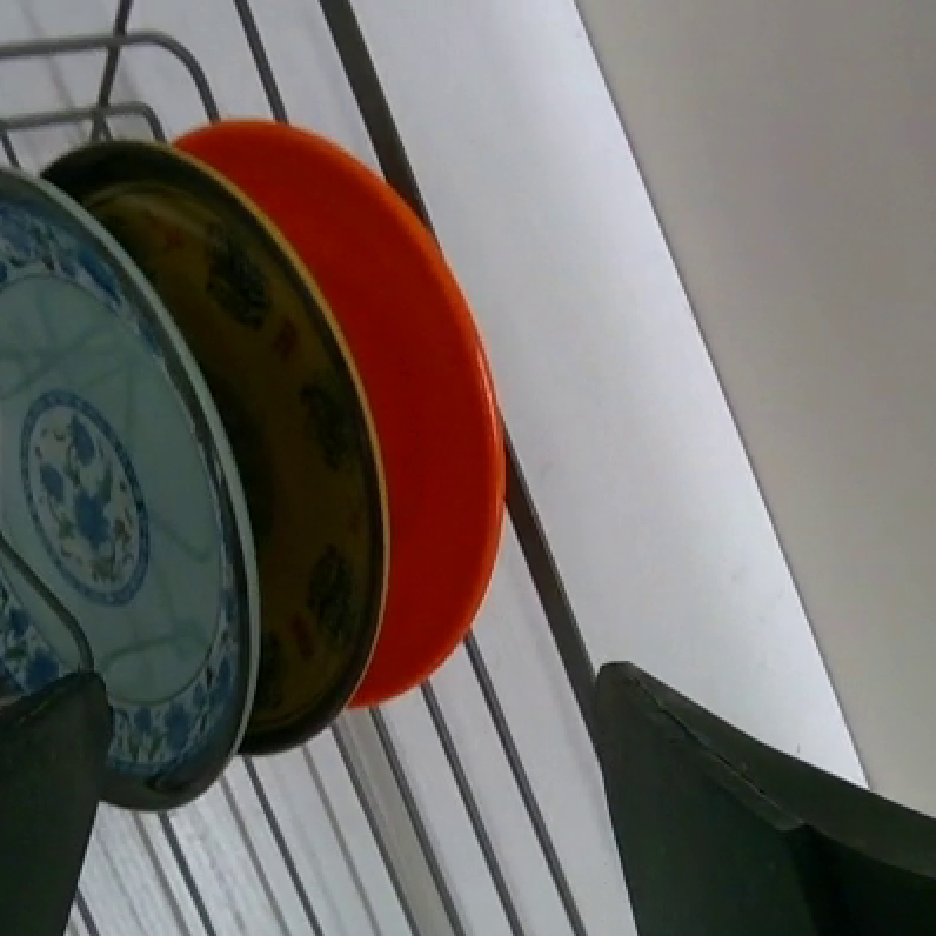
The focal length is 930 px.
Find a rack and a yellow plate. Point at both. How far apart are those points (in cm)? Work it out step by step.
Rack: pixel (415, 800), depth ≈ 33.9 cm
Yellow plate: pixel (309, 471), depth ≈ 21.1 cm
Offset in the image plane ≈ 11.0 cm
Depth offset = 33.9 − 21.1 = 12.8 cm
Distance = √(offset in the image plane² + depth offset²) = √(11.0² + 12.8²) = 16.9 cm
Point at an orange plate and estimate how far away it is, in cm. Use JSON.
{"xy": [415, 377], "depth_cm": 19.7}
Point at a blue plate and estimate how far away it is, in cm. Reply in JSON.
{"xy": [74, 506], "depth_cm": 22.6}
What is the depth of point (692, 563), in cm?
41.1
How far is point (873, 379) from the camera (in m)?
0.369
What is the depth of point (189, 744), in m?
0.211
